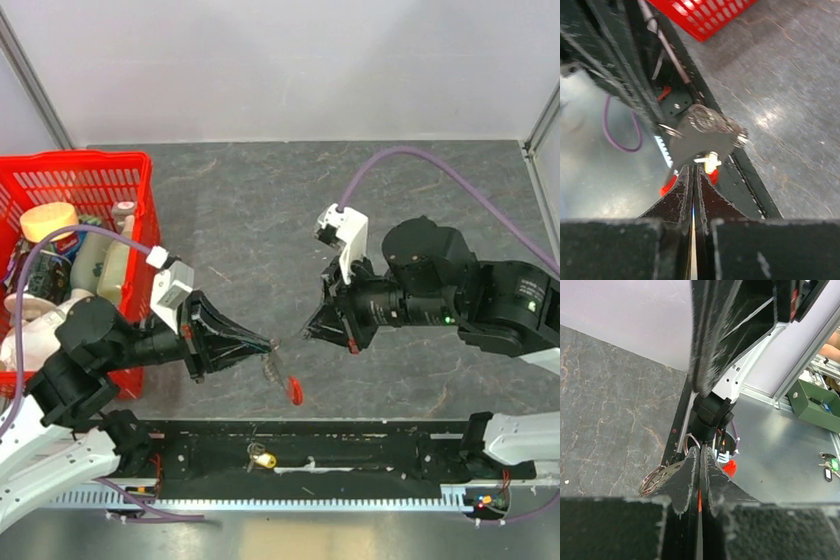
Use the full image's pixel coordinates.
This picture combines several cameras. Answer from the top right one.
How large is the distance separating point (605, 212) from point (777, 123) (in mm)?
431

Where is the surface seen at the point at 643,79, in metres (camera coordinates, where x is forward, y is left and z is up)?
(0.163, 0.036, 0.038)

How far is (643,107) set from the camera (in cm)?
16.7

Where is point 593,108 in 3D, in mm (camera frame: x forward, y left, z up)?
(653, 270, 81)

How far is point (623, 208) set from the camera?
1.906 feet

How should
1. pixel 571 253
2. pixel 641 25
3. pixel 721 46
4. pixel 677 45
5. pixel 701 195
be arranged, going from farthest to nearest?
pixel 677 45, pixel 721 46, pixel 641 25, pixel 701 195, pixel 571 253

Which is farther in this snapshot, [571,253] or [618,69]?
[618,69]

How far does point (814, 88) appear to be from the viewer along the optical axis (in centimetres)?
46.2

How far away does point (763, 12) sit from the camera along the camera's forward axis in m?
0.516

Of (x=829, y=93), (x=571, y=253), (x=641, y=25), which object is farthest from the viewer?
(x=829, y=93)

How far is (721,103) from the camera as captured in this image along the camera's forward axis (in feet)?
1.725

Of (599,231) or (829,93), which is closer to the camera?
(599,231)

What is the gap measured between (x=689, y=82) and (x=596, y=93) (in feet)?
0.849

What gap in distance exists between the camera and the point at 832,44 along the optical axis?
0.460 metres

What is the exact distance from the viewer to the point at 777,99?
0.485m

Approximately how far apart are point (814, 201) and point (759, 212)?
0.312ft

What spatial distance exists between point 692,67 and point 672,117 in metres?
0.120

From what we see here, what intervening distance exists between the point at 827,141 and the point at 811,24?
0.219 meters

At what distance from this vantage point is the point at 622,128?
0.610 meters

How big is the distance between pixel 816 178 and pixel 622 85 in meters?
0.389

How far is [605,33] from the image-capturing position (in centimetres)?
15.4

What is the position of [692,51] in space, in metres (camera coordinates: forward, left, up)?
(0.568, 0.017, 0.193)

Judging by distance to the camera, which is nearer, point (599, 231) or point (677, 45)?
point (599, 231)
